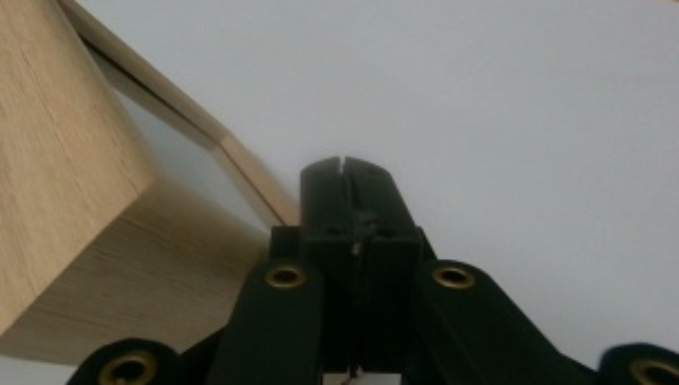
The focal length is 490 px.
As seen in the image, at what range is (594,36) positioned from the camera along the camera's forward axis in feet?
0.858

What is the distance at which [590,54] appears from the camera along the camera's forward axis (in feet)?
0.832

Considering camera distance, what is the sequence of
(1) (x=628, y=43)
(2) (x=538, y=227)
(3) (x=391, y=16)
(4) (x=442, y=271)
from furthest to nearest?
(3) (x=391, y=16) > (1) (x=628, y=43) > (2) (x=538, y=227) > (4) (x=442, y=271)

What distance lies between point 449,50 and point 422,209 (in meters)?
0.108

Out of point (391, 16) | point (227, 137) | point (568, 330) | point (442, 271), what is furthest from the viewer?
point (391, 16)

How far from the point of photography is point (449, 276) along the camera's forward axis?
0.076m

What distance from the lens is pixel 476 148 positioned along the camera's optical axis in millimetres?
221

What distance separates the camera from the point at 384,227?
0.082 m

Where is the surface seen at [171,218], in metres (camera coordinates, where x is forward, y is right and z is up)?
(0.059, -0.021, -0.003)

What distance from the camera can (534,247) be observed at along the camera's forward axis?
18.8cm

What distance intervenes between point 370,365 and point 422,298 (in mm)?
21

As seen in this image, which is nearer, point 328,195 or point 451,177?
point 328,195

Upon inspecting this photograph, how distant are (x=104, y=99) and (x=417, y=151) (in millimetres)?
171

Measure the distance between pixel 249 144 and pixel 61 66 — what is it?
0.540 feet

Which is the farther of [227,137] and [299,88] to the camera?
[299,88]

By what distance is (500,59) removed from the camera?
0.845 ft

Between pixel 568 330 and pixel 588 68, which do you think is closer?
pixel 568 330

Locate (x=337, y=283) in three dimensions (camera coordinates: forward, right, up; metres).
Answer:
(0.080, -0.001, -0.015)

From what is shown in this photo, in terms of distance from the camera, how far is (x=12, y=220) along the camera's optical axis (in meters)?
0.056

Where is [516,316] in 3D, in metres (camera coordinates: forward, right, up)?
(0.066, 0.023, -0.016)

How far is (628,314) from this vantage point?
0.170m

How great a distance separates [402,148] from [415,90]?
4.0 centimetres
